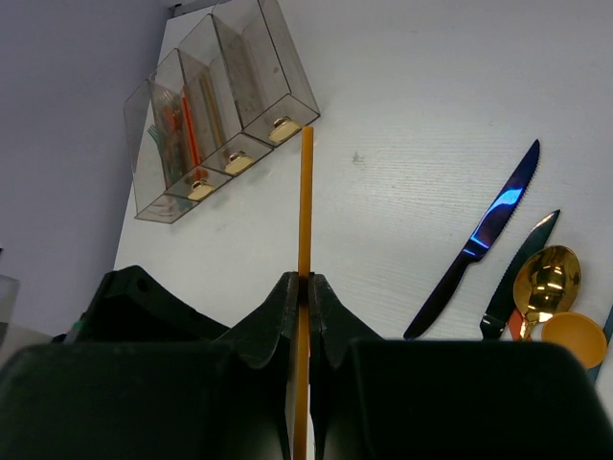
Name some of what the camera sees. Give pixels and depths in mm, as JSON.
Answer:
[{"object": "long slim orange plastic stick", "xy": [306, 193], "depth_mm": 139}]

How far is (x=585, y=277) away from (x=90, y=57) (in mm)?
784

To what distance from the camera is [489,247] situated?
33.3cm

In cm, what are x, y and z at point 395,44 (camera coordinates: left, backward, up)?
(-10.4, -42.3, 20.7)

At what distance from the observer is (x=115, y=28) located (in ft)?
2.258

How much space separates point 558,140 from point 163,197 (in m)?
0.472

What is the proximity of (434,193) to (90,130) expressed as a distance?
622 millimetres

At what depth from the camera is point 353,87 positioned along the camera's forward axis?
447 millimetres

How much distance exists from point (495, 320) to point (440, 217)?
0.105m

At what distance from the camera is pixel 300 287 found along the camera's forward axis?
0.454ft

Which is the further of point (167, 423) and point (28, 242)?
point (28, 242)

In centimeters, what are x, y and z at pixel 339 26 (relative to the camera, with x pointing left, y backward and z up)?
(-4.6, -47.5, 25.6)

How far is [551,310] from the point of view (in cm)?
28.7

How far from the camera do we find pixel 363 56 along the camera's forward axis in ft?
1.461

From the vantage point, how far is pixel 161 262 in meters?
0.622

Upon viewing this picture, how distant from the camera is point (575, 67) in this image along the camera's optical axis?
31.6cm

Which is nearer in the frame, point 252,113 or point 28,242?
point 252,113

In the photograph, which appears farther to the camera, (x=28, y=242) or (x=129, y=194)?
(x=129, y=194)
